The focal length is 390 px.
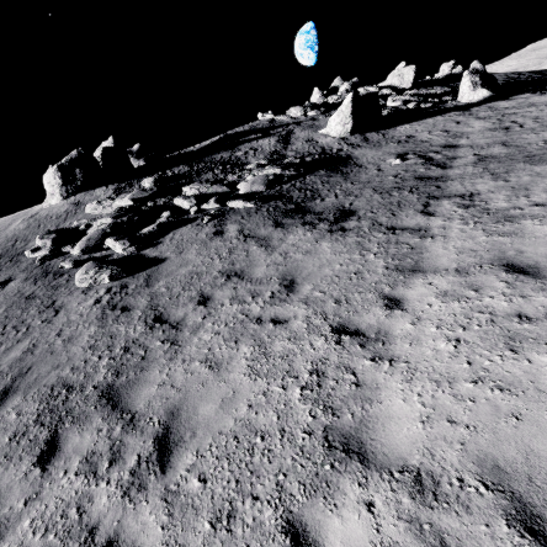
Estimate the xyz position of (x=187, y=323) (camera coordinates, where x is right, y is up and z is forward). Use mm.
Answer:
(-1779, -1034, 8034)

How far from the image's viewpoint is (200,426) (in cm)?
527

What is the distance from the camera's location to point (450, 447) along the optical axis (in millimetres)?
3873

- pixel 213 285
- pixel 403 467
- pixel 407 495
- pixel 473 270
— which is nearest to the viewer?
pixel 407 495

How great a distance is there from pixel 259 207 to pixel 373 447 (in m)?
10.6

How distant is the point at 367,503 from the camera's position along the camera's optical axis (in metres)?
3.67

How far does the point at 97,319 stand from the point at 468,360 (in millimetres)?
7754

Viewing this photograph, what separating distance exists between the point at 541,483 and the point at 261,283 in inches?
244

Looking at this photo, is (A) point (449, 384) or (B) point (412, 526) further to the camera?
(A) point (449, 384)

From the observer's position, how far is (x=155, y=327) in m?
8.18

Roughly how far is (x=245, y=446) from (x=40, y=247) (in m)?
13.1

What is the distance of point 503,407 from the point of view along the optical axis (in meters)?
4.07

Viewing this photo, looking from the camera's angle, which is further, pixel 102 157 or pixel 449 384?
pixel 102 157

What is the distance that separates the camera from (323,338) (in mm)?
6282

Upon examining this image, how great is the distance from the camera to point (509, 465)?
3.51 metres

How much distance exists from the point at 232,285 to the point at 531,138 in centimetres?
1102

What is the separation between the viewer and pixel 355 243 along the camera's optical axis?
9364mm

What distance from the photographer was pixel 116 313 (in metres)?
9.15

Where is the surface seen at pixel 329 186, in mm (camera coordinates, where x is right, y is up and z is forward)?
(2001, 3134, 14484)

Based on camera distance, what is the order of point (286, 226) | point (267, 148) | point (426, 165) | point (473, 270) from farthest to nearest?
1. point (267, 148)
2. point (426, 165)
3. point (286, 226)
4. point (473, 270)

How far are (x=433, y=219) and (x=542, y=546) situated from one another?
7.51m

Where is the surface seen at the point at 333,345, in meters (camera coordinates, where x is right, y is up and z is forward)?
(0.90, -1.11, 6.04)

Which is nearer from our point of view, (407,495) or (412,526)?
(412,526)
